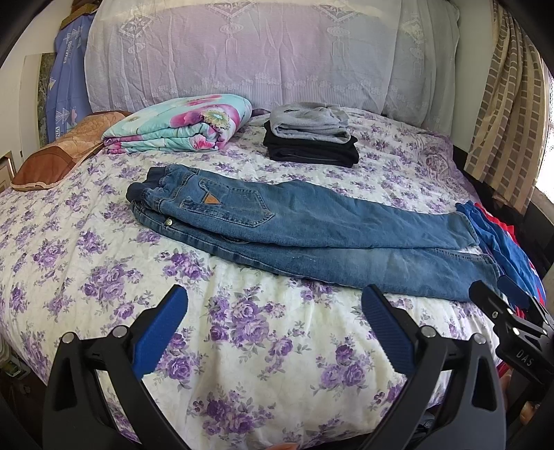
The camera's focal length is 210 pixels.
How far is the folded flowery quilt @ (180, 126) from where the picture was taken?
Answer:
49.6 cm
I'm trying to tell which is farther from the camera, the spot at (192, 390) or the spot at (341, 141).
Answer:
the spot at (341, 141)
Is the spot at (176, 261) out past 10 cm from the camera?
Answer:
yes
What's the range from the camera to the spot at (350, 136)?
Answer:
53.7 cm
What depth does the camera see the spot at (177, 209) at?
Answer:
24.2 cm
